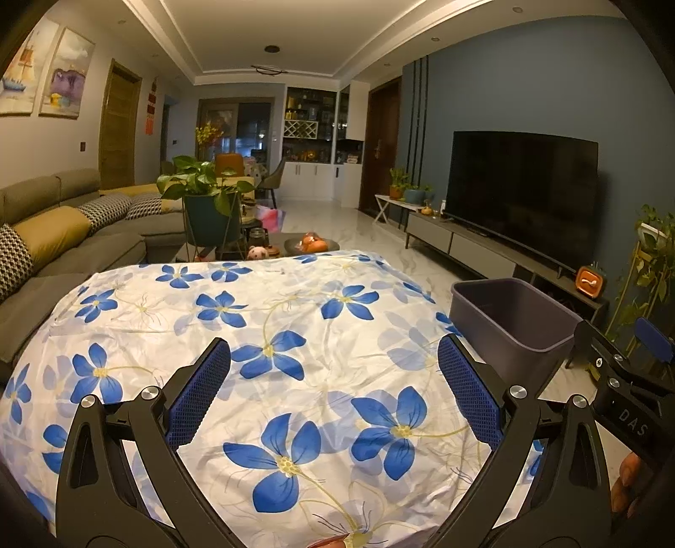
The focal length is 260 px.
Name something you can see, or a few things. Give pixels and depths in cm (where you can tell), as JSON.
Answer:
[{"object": "potted plant", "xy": [206, 202], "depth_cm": 61.1}, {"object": "grey sofa", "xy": [105, 254]}]

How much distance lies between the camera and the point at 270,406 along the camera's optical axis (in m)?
0.23

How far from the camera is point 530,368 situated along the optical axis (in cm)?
25.8

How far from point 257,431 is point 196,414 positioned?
6.69 inches

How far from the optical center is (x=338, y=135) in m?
4.53

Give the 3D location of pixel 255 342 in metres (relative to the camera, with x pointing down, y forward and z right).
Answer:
(0.097, 0.317, -0.105)

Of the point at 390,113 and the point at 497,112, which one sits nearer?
the point at 497,112

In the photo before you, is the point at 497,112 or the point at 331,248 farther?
the point at 497,112

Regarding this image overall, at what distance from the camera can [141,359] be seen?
24.6 centimetres

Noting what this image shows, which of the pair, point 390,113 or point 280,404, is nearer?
point 280,404

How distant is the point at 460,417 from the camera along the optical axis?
21.9 cm

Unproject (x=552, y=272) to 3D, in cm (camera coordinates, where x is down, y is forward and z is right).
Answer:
(2.3, 117.3, 134.1)

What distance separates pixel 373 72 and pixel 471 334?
171.35 inches

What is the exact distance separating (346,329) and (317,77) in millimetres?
5342

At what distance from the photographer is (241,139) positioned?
4308 mm

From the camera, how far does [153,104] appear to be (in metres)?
2.59

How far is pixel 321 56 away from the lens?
9.996 ft

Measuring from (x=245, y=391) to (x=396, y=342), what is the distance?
0.640 feet
